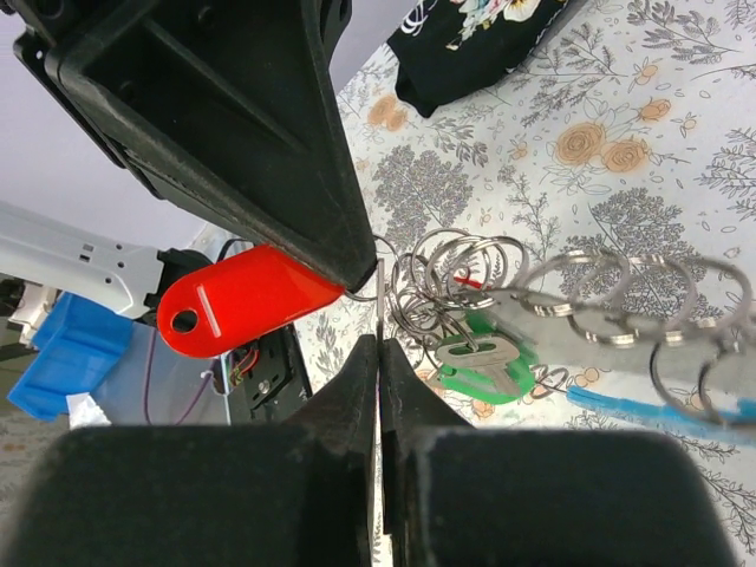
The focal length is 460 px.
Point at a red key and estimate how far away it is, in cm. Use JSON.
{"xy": [240, 298], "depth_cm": 11.1}
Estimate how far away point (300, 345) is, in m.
0.512
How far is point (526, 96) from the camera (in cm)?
42.7
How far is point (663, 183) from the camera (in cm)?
31.5
